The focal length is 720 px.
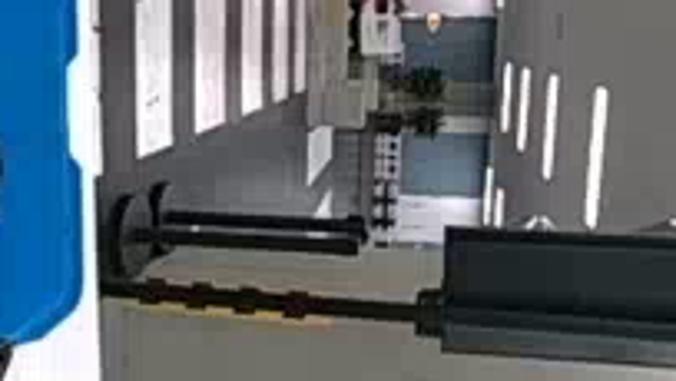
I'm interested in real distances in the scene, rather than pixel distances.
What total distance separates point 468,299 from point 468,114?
10.454 meters

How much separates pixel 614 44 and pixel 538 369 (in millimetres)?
4451

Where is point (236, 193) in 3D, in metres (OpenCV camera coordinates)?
(-0.632, 0.018, 4.405)

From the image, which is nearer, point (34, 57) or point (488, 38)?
point (34, 57)

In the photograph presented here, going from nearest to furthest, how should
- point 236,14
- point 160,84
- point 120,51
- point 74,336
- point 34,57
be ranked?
point 34,57 < point 74,336 < point 120,51 < point 160,84 < point 236,14

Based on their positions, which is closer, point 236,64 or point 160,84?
point 160,84

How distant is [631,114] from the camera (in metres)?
5.693

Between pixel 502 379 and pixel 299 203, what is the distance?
4405 mm

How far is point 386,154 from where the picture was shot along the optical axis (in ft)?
40.117

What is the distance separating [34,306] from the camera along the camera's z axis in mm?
532

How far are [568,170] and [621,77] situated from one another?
5.676 ft

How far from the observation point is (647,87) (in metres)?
5.367

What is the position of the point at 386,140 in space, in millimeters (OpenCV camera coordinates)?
(781, -855, 12318)

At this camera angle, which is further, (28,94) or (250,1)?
(250,1)

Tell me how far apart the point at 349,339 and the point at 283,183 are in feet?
10.941

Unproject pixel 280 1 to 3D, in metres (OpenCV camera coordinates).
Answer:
(-0.438, -1.405, 5.250)

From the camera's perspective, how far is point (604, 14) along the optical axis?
262.01 inches

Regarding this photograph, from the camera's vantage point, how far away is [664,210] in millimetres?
4894

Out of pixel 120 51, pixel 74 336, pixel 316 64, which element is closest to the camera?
pixel 74 336

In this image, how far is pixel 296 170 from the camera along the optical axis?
259.02 inches

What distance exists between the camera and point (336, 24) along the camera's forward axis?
24.627ft

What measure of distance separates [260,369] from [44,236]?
2.252 metres

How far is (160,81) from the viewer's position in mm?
2977
